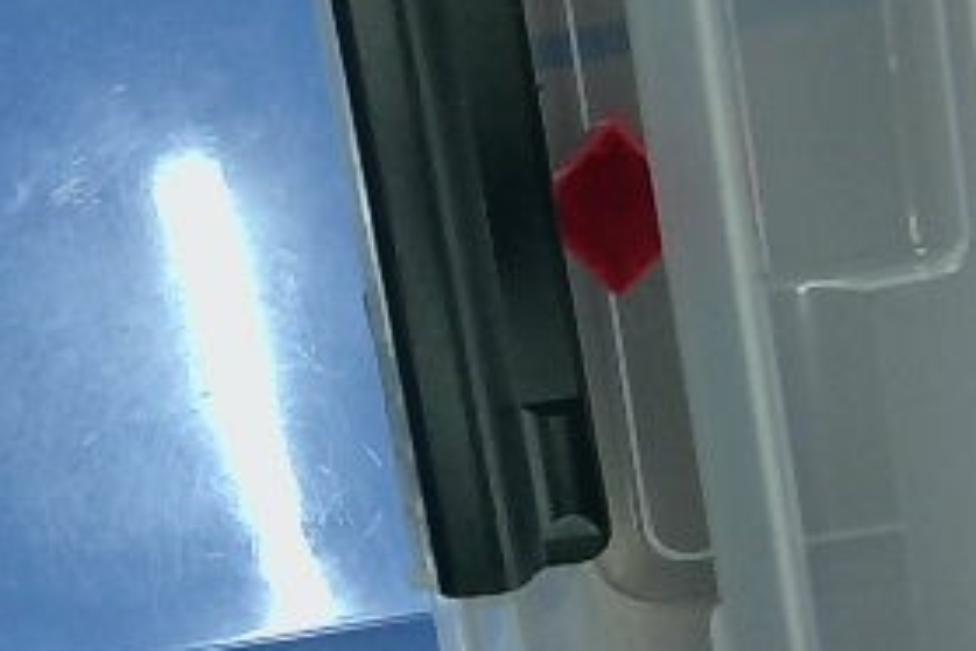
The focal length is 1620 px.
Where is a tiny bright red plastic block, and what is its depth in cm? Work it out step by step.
Position in the image: (603, 187)
Edge pixels: (592, 133), (620, 291)
Size in pixels = sqrt((620 - 592)^2 + (291 - 133)^2) = 160 px
Real size ≈ 3.9 cm
Depth = focal length * real size / size in pixels = 1620 * 3.9 / 160 = 39.5 cm
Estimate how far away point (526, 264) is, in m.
0.28
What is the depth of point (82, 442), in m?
0.47
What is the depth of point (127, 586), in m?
0.48
